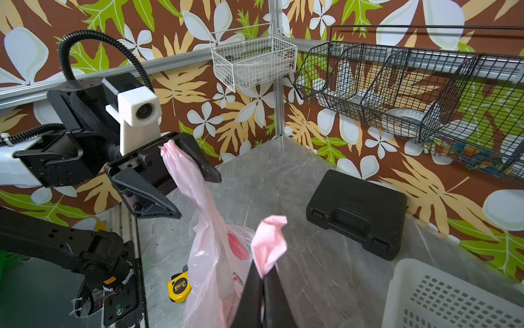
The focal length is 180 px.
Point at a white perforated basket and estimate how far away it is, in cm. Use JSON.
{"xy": [255, 56], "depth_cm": 71.0}
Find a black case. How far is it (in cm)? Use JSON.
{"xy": [352, 206], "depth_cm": 51.5}
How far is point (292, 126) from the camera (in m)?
0.917
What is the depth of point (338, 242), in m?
0.513
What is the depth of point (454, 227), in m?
0.485
